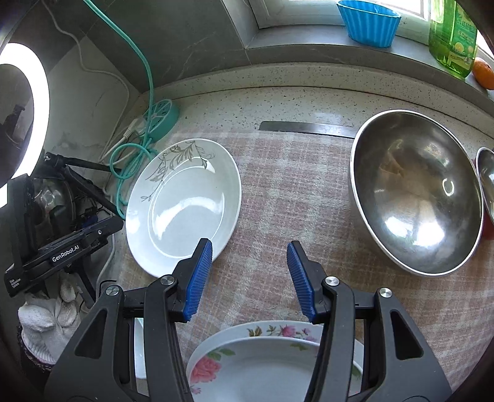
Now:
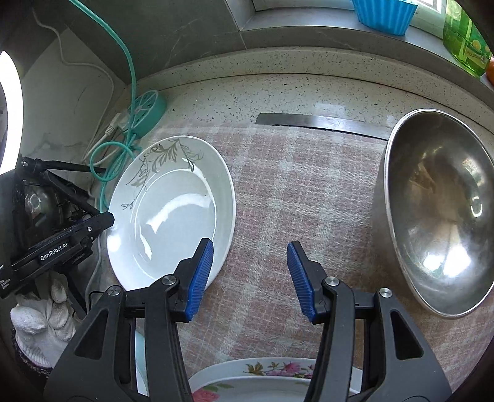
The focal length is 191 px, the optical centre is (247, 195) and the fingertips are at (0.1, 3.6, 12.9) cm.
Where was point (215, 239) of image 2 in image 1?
[223, 224]
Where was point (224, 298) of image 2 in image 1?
[230, 272]
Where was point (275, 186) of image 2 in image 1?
[273, 179]
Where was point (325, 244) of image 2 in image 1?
[314, 224]
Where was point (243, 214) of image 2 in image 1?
[247, 201]
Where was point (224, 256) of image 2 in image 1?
[230, 237]
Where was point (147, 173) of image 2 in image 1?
[165, 170]
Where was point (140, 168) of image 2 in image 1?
[159, 166]
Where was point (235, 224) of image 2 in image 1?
[241, 209]
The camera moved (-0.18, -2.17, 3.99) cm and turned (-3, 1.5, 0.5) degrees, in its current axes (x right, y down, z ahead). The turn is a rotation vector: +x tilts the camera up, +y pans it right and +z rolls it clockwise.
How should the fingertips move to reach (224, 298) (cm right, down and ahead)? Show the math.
In image 1: (230, 272)
Lens distortion: too large to triangulate
Depth ≈ 15.4 cm
Right of the camera ≈ -2.1 cm
Down from the camera ≈ 9.3 cm
From the fingertips = (right, down, depth) − fingertips = (-2.1, 9.3, 15.4) − (0.1, 3.6, 12.9) = (-2.2, 5.7, 2.5) cm
Is that point where the fingertips would close? no
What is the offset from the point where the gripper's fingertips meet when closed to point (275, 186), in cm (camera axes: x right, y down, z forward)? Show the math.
In image 1: (273, 179)
Lens distortion: small
Corrected for the turn = (273, 179) rotated by (3, -1.5, -0.5) degrees = (268, 169)
Disparity in y = 169 − 186 = -17 px
Pixels from centre = 169 − 195 = -26 px
Depth = (focal length × move down − pixels from centre × move ahead) / disparity = (191 × (-2.17) − (-26) × 3.99) / (-17) = (-414.47 − (-103.74)) / (-17) = -310.73 / (-17) = 18.3 cm
Right of the camera = (x − centre x) × depth / focal length = (275 − 247) × 18.3 / 191 = 2.7 cm
Down from the camera = (y − centre y) × depth / focal length = (186 − 195) × 18.3 / 191 = -0.9 cm
From the fingertips = (right, down, depth) − fingertips = (2.7, -0.9, 18.3) − (0.1, 3.6, 12.9) = (2.6, -4.5, 5.4) cm
Is that point where the fingertips would close? no
